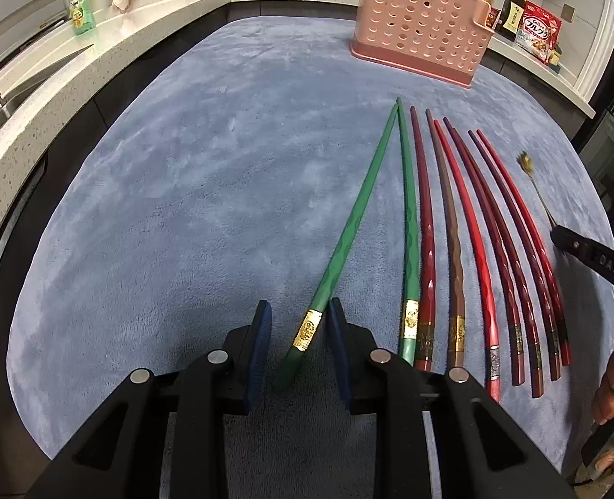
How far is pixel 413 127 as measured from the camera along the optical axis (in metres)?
0.198

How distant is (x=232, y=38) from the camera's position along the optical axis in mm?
286

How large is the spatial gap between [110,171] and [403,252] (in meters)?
0.216

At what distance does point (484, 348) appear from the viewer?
12.0 cm

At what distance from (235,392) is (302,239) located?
0.090 m

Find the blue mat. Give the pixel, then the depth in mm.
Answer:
(211, 174), 157 mm

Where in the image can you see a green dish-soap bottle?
[81,8]

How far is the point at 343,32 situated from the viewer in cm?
32.4

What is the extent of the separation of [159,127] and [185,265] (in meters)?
0.135

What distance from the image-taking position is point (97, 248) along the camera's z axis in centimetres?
12.7

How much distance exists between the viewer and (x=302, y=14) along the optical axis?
0.467m

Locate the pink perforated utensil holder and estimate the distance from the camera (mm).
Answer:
[420,32], 219 mm

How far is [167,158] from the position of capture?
0.531 feet

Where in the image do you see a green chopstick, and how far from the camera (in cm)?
(353, 216), 15.0 cm

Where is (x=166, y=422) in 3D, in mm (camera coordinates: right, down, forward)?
(-45, 57, 63)

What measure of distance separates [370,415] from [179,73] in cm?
35.0

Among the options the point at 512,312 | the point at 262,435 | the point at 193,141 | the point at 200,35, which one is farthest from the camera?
the point at 200,35

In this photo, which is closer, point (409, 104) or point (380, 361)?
point (380, 361)

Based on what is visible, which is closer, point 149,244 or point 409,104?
point 149,244

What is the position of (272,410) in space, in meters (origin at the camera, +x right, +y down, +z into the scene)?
(-0.015, 0.072, 0.102)

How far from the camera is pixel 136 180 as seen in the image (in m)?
0.152
